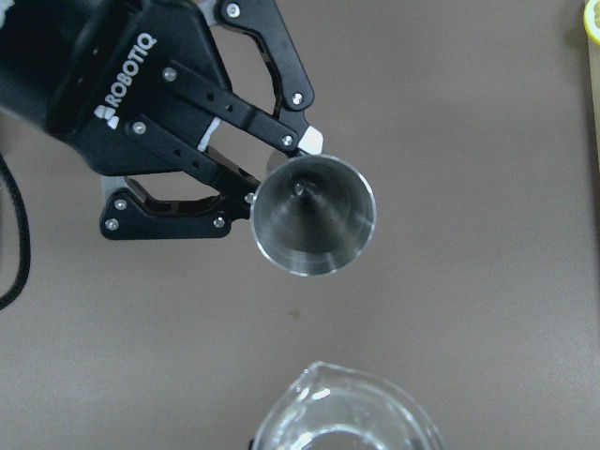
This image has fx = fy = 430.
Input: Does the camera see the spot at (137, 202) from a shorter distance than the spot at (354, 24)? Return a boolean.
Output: True
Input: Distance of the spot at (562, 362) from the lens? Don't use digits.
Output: Thirty-eight centimetres
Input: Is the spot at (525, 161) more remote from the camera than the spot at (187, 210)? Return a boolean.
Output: True
